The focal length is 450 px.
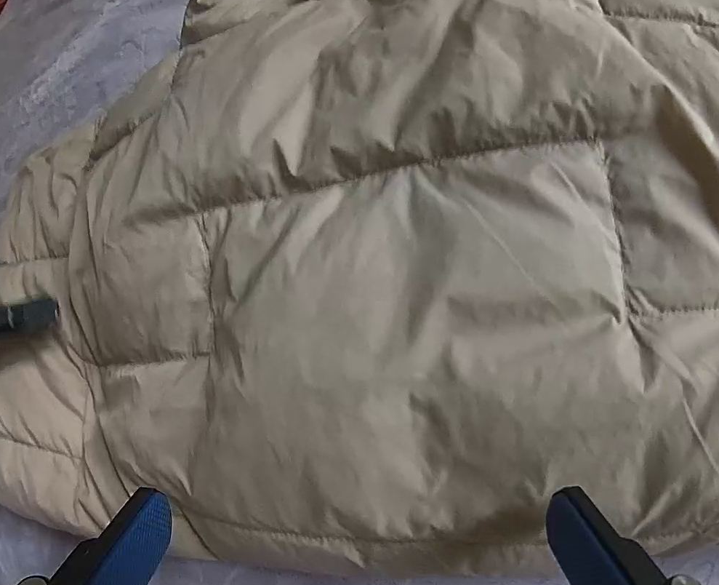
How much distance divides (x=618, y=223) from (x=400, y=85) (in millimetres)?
76

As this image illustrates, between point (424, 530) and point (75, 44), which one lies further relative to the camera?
point (75, 44)

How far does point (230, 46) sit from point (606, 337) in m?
0.17

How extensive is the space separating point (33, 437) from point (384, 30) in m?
0.24

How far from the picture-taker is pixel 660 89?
0.10 metres

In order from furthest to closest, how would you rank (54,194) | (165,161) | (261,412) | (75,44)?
(75,44) > (54,194) > (165,161) > (261,412)

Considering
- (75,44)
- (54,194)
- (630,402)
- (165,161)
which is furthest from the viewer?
(75,44)

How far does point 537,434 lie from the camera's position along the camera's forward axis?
0.332 ft

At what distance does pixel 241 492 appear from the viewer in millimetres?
127

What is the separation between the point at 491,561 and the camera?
106 mm

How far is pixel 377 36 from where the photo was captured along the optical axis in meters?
0.14

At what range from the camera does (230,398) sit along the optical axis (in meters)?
0.13

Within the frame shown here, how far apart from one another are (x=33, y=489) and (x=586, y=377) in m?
0.24

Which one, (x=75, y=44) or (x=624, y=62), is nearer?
(x=624, y=62)

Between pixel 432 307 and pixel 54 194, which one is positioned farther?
pixel 54 194

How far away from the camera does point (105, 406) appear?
0.17 metres

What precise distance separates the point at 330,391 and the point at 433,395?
28 millimetres

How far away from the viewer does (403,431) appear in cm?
11.2

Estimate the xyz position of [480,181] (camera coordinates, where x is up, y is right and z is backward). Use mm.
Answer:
(32, 33, -119)

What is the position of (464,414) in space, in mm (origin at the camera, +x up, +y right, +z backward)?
(-31, 27, -108)

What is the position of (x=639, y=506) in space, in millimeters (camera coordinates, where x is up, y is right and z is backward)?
(-52, 73, -88)

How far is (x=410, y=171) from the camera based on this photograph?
128 mm

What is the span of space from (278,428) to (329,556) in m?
0.04
